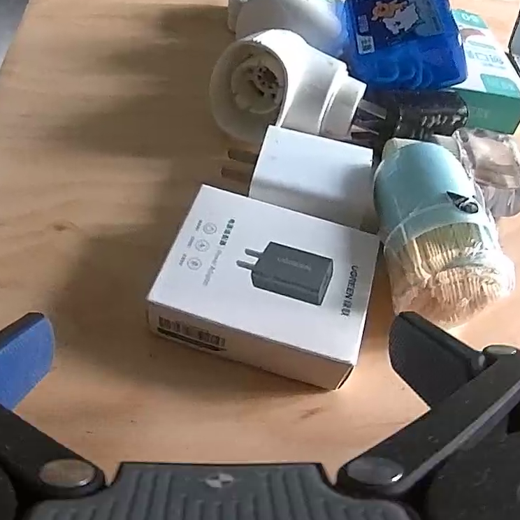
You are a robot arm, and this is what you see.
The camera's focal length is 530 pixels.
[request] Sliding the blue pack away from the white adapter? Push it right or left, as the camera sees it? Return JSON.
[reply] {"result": "right"}
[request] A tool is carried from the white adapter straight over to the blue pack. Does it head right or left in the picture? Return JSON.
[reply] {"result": "right"}
